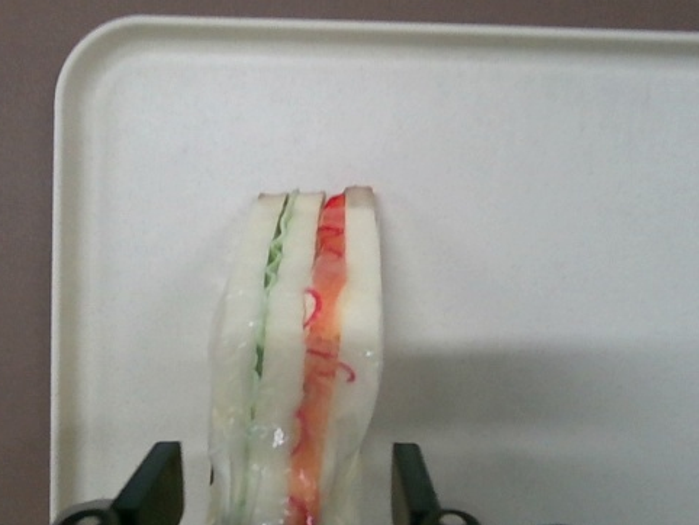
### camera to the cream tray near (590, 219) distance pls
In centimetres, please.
Approximately 22.9 centimetres.

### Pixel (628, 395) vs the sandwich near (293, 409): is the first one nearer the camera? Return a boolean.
false

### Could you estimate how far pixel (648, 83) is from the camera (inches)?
I'd say 9.0 inches.

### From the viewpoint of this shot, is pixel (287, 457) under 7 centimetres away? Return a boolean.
false

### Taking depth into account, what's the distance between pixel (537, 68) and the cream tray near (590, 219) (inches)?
My estimate is 2.5 inches.

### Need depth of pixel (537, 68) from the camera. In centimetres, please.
It's roughly 22.9 centimetres from the lens.

